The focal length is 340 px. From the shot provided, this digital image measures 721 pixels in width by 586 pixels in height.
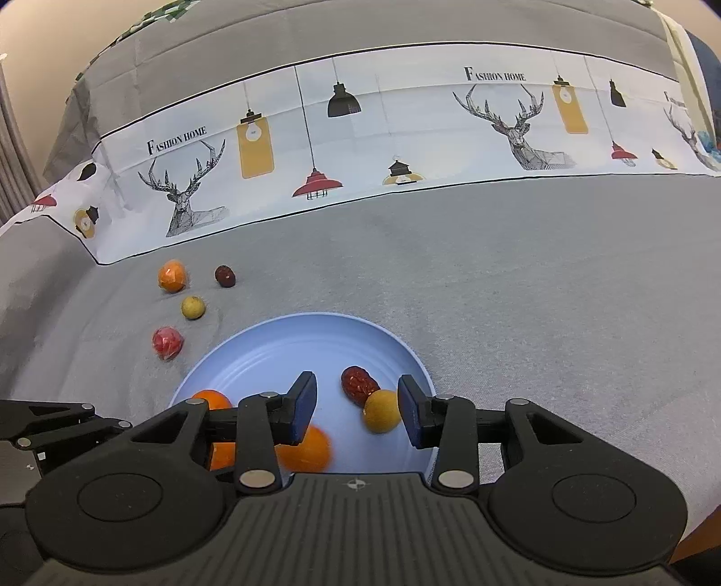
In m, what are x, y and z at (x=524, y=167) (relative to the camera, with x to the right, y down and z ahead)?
(0.281, -0.225, 0.488)

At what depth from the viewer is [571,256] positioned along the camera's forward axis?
31.3 cm

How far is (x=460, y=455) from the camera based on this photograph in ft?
0.21

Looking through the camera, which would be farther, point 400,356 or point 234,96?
point 234,96

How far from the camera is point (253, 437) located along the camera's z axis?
0.241 feet

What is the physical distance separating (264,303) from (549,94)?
2.114ft

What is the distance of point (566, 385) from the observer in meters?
0.21

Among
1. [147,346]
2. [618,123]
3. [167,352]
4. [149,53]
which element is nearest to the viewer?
[167,352]

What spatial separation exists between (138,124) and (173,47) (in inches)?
6.76

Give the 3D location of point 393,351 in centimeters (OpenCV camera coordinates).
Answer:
(2.6, 3.7, 24.5)

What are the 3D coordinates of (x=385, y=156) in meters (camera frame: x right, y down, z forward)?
(0.046, -0.243, 0.528)

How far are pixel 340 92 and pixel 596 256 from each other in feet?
1.58

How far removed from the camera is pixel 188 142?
534 mm

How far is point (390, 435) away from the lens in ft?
0.69

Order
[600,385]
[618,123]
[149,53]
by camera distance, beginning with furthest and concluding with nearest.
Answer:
[618,123]
[149,53]
[600,385]

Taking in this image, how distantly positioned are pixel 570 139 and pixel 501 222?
13.32 inches

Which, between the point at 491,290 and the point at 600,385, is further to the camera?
the point at 491,290

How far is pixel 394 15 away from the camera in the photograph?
1.479ft

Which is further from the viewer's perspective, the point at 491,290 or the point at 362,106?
the point at 362,106

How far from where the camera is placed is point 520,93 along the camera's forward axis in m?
0.50

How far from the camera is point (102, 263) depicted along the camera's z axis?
486 mm

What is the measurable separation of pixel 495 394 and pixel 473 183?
1.178ft

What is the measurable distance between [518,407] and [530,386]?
15.5cm
